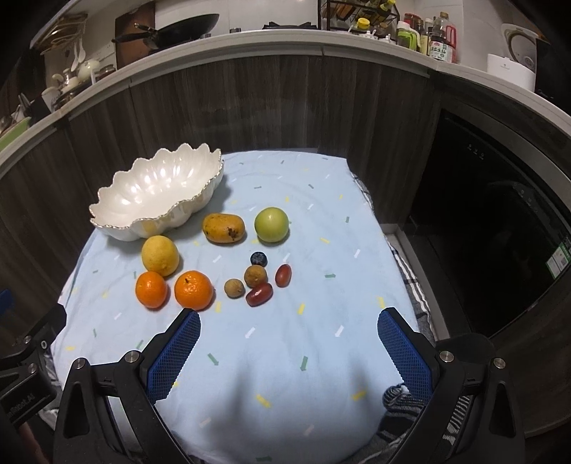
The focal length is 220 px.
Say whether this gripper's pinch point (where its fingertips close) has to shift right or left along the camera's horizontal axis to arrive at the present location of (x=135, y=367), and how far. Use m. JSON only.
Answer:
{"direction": "left", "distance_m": 0.057}

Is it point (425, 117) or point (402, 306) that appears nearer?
point (402, 306)

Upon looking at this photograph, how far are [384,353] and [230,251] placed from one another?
0.772ft

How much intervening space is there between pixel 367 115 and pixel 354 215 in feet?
1.437

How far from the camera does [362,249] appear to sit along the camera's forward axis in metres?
0.290

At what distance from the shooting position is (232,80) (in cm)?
46.8

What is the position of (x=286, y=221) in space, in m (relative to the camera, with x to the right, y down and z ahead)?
(-0.004, -0.033, 0.294)

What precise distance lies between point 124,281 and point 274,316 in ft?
0.763

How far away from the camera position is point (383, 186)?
2.505 feet

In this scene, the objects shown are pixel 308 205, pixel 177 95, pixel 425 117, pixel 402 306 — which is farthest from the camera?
pixel 425 117

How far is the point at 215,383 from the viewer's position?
179 mm

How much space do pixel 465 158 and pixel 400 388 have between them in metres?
0.619

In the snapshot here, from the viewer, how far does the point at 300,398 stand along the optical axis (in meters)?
0.170

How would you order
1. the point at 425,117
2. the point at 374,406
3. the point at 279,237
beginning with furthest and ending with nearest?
the point at 425,117 → the point at 279,237 → the point at 374,406

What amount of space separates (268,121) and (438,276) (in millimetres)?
751

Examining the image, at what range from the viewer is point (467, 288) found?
485 mm

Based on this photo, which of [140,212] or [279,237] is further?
[140,212]

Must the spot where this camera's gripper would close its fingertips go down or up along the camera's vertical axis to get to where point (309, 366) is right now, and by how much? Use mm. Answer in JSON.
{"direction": "down", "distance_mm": 81}

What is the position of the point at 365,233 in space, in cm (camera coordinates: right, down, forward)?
(11.2, -1.9, 30.9)

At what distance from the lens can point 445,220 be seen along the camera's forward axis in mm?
581

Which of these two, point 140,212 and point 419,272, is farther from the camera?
point 419,272

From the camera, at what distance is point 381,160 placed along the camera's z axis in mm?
677

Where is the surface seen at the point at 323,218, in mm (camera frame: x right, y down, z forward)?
(53, -42, 337)

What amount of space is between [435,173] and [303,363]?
72.5 cm

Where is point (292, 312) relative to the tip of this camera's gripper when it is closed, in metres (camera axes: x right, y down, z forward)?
(0.003, 0.036, 0.107)

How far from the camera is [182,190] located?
40.7 cm

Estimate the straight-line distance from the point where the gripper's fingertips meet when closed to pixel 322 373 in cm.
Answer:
10.9
